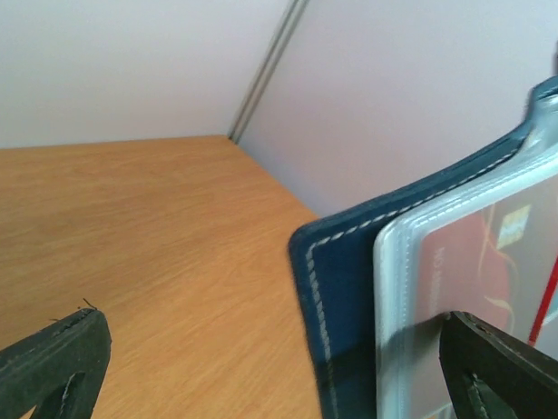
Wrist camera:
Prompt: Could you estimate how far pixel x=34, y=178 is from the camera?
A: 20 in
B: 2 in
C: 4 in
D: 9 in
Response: A

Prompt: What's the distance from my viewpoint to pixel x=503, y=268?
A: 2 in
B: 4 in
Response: B

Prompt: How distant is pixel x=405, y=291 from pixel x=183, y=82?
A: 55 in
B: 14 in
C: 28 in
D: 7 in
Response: C

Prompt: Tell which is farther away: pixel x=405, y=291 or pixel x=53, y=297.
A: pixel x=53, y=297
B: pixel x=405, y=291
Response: A

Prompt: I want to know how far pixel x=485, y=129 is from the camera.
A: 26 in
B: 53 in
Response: A

